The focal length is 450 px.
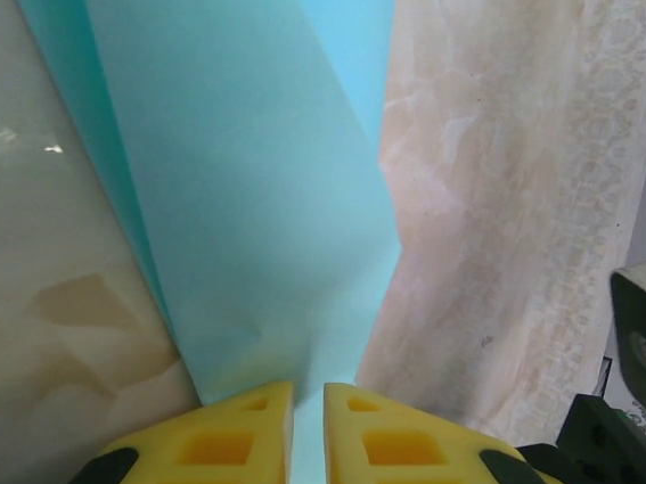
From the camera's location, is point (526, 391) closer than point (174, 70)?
No

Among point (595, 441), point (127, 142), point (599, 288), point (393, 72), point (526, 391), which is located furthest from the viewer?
point (599, 288)

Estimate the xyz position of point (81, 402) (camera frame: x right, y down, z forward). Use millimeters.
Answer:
(-35, 24, 64)

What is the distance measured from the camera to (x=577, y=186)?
0.881 ft

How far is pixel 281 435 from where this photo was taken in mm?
69

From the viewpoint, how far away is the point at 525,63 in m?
0.167

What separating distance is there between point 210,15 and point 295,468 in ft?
0.310

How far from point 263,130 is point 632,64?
1.153ft

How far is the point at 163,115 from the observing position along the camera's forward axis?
6.2 centimetres

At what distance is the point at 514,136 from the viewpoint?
17.4 centimetres

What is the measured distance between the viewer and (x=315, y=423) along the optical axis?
105 millimetres

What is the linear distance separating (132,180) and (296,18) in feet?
0.132

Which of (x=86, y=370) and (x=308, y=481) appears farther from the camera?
(x=308, y=481)

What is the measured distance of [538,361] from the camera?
290 millimetres

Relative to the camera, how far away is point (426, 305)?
0.146 m

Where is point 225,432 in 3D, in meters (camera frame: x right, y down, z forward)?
(-0.015, 0.030, 0.070)

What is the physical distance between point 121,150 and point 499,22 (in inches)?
5.15

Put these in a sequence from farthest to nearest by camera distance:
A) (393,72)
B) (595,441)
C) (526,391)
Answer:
(526,391) → (595,441) → (393,72)

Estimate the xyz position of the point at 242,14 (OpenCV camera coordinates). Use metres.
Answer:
(-0.013, -0.035, 0.068)

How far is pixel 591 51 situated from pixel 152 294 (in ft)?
0.837

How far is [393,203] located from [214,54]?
0.064 meters

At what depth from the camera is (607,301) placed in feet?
1.612

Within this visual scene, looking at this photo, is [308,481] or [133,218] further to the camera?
[308,481]
